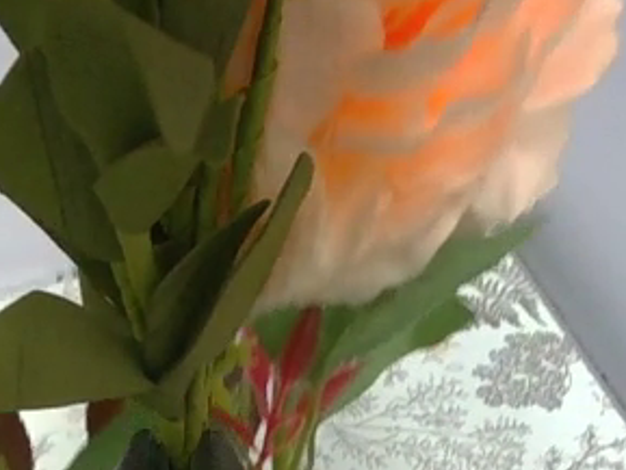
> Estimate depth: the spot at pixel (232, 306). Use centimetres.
Depth: 11.1 cm.
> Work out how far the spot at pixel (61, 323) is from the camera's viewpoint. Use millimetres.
107 mm, roughly.
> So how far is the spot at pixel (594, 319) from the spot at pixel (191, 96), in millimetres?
Roughly 518 mm in a straight line.
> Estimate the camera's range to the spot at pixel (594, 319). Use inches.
Approximately 22.8 in.
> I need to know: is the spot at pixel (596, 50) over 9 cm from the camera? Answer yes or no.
Yes.
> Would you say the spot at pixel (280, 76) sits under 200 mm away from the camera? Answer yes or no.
Yes.
